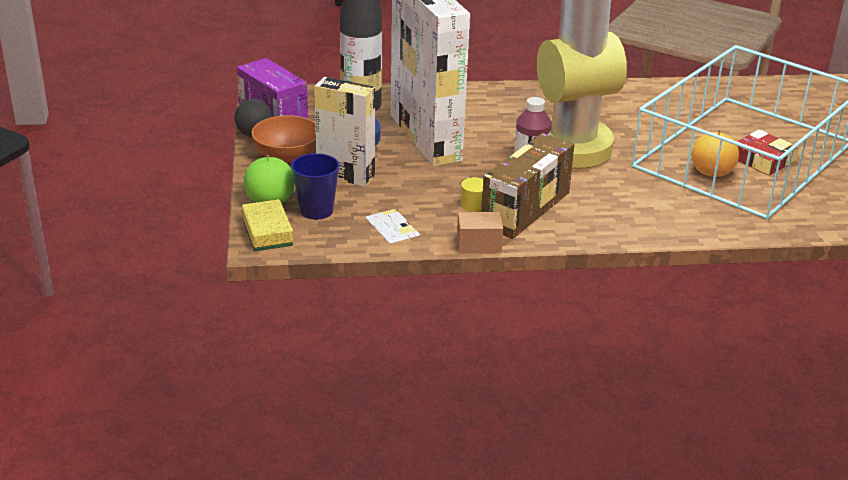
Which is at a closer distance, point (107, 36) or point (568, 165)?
point (568, 165)

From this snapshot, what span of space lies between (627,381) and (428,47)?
1.263m

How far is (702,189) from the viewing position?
2.023m

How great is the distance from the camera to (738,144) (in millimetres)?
1921

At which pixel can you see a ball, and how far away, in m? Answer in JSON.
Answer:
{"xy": [250, 115], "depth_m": 2.090}

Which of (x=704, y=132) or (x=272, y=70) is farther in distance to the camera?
(x=272, y=70)

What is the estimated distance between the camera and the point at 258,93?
2170 mm

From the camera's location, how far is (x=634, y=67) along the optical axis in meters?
4.443

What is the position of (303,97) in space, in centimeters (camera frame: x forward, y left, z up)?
(216.4, 21.7, 25.7)

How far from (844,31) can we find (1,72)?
283.4 cm

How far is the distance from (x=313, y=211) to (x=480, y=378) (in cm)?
114.2

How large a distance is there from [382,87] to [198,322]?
3.446ft

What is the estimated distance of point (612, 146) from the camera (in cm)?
209.6

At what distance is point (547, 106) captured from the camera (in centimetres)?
226.5

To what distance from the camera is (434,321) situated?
10.224 ft

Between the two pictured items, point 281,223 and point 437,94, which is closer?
point 281,223

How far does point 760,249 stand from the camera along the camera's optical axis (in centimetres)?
188.1

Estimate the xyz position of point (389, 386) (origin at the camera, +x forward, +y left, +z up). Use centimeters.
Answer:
(289.6, 8.3, -35.3)
